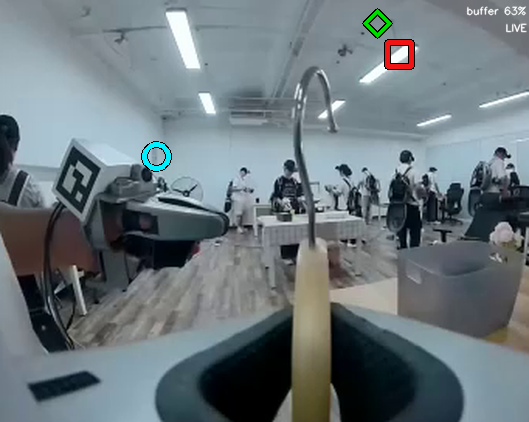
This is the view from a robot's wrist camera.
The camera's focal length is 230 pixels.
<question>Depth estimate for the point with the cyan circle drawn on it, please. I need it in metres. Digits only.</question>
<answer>5.17</answer>
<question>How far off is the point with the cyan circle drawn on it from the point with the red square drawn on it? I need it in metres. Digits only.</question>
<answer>5.09</answer>
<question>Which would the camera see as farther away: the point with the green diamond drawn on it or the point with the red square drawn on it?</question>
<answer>point with the green diamond drawn on it</answer>
